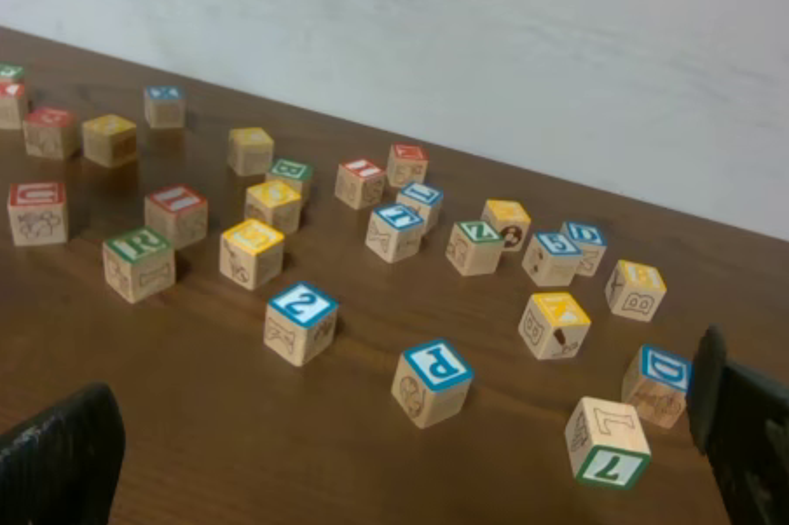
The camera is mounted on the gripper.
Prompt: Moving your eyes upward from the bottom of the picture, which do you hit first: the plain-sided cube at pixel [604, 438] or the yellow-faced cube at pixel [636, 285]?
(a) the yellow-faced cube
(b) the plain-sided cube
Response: b

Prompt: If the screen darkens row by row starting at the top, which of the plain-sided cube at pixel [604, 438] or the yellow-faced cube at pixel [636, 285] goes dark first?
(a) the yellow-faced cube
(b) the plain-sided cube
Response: a

